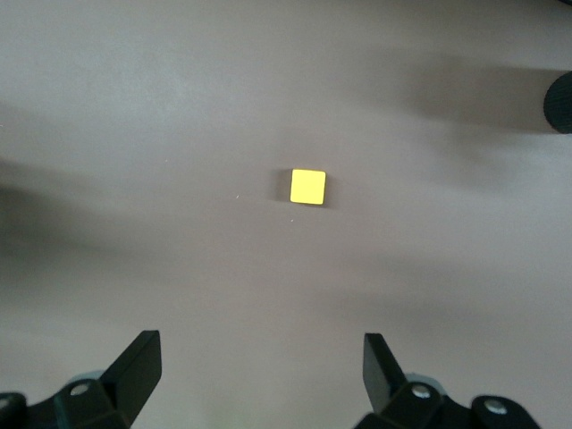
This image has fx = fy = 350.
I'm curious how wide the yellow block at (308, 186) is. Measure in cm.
roughly 5.2 cm
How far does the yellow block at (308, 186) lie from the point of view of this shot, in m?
roughly 0.534 m
